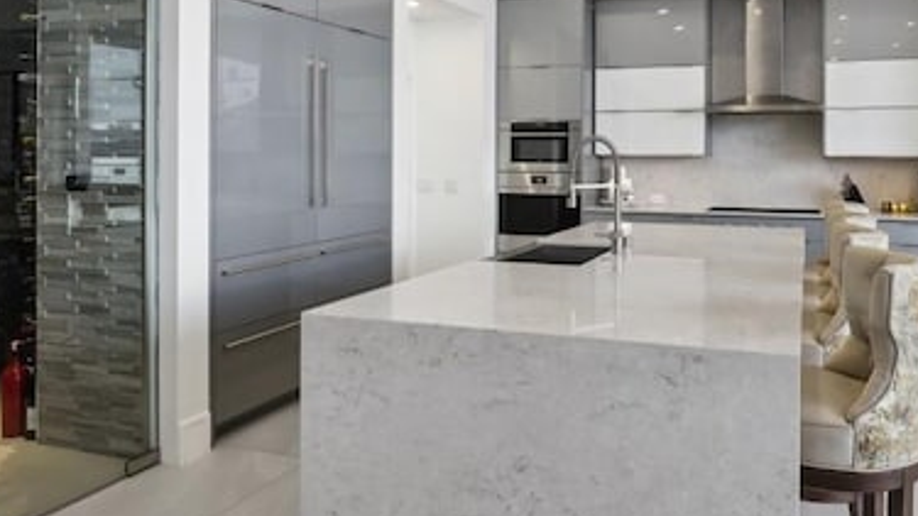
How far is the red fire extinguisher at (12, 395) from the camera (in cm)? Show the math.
Edges: (13, 340), (12, 438)
Real size: about 39.1 cm
Size in pixels = sqrt((13 - 12)^2 + (438 - 340)^2) = 98 px
Focal length: about 740 px
Distance = focal length * real size / size in pixels = 740 * 39.1 / 98 = 295.2 cm
